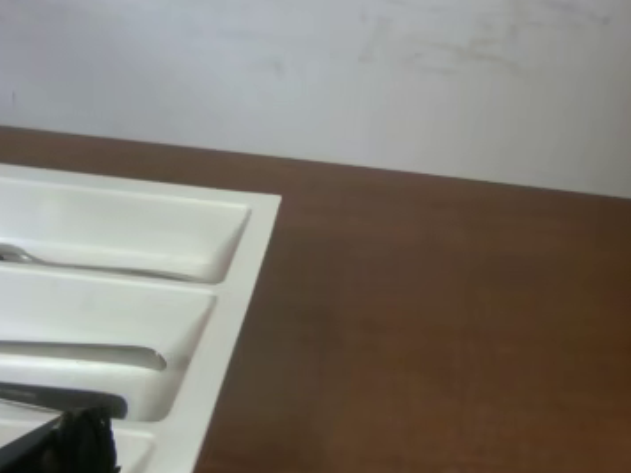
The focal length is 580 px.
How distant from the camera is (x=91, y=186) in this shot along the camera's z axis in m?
0.442

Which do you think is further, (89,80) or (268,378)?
(89,80)

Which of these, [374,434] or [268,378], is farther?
[268,378]

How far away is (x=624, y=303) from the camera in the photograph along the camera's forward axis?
0.452m

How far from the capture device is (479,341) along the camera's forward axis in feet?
1.327

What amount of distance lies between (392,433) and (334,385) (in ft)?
0.162

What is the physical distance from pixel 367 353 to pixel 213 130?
34.2cm

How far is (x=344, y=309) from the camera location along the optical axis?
42.8cm

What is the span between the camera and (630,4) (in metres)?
0.522

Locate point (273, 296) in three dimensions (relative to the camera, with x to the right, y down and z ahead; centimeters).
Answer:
(-2.9, 4.5, 43.6)

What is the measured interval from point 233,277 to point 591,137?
0.441 meters

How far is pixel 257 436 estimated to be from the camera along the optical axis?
326mm

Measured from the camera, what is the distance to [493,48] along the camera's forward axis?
0.557m

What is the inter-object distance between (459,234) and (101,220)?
1.005 feet

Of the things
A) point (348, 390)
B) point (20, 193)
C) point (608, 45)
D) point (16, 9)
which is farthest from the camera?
point (16, 9)

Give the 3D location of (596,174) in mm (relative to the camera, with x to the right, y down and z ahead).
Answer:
(316, -70, 613)

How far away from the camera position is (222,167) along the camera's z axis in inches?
24.32

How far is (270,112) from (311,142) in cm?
5.3

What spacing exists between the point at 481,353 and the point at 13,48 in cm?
53.7

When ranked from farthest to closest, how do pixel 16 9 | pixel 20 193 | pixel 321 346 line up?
1. pixel 16 9
2. pixel 20 193
3. pixel 321 346

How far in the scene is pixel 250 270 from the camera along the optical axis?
361 mm

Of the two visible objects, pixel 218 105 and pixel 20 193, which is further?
pixel 218 105

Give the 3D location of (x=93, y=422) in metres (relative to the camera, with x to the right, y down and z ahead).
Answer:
(-0.034, 0.029, 0.094)
